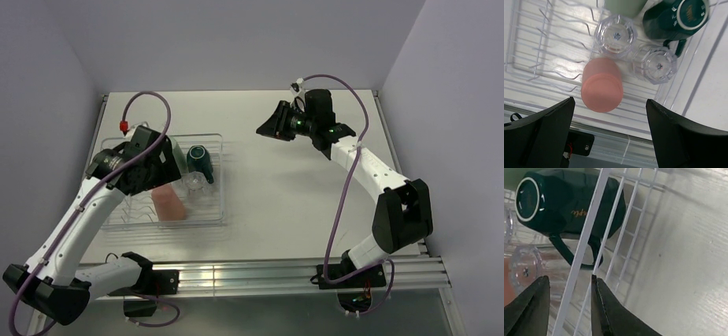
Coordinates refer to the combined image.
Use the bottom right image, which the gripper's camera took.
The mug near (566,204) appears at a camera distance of 33.0 centimeters.
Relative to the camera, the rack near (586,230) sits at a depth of 30.6 centimeters.
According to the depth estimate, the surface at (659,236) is 38.3 centimeters from the camera.
